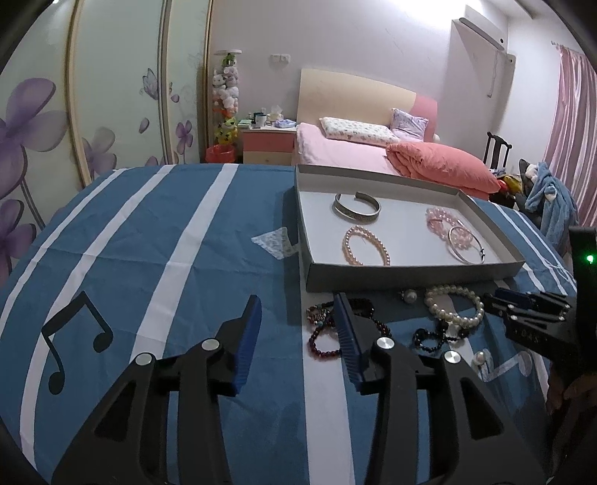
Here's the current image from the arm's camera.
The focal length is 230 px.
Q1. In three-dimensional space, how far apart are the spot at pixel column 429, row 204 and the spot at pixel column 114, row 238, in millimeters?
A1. 477 millimeters

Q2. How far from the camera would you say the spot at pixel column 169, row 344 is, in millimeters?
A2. 137 millimeters

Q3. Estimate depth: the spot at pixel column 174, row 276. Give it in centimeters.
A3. 18.8 centimeters

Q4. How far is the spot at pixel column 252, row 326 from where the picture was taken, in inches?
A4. 3.6 inches

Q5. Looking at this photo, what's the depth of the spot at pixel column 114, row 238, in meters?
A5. 0.212 meters

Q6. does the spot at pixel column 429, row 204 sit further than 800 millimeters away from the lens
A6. No

